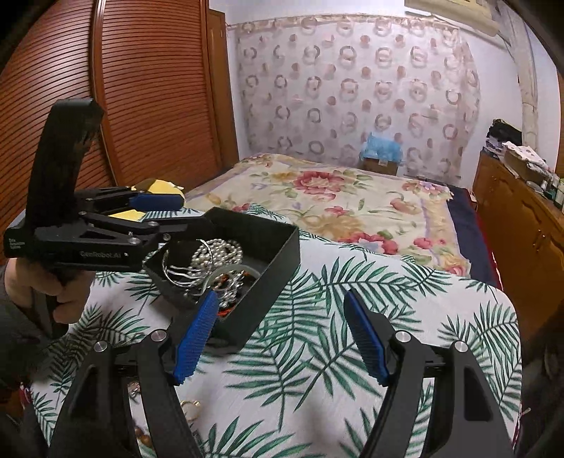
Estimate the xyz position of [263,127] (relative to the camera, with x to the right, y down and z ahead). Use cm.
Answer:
(-17.7, -113.2, 203.1)

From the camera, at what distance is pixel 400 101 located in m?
1.376

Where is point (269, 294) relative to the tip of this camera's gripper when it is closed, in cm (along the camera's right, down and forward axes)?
(-1.2, 1.8, 7.6)

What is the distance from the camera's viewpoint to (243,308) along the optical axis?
16.7 centimetres

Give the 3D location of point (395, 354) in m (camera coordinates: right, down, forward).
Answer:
(0.044, 0.045, 0.067)

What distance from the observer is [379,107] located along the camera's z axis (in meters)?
1.495

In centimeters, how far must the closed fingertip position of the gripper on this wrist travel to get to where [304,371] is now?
8.8

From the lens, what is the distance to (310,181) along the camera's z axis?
114.6cm

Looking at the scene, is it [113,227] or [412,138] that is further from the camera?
[412,138]

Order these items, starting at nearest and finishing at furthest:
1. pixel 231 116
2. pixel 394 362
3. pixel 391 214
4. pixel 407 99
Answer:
pixel 394 362, pixel 391 214, pixel 407 99, pixel 231 116

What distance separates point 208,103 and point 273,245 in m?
1.239

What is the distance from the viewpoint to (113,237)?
9.8cm

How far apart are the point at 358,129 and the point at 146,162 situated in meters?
1.700

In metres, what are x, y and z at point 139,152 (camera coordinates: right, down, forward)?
(-0.646, -0.391, 0.782)

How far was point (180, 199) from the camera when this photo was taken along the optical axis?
0.214 metres

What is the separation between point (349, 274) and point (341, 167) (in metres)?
1.177

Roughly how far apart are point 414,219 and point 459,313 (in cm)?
75.2

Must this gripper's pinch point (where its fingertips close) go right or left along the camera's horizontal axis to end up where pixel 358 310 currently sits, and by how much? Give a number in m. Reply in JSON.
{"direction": "right", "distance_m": 0.036}

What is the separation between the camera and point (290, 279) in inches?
9.70

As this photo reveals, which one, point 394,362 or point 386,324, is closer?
point 394,362

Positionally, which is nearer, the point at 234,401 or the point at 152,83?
the point at 234,401

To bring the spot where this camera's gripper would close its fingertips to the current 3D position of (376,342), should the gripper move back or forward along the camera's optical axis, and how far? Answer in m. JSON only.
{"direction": "back", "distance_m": 0.056}

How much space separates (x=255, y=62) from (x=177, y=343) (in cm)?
234.9

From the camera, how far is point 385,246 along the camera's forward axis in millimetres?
674

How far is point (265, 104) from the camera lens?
1862 mm

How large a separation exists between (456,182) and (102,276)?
2.333 meters

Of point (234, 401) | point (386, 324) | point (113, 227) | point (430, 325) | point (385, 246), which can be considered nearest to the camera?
point (386, 324)
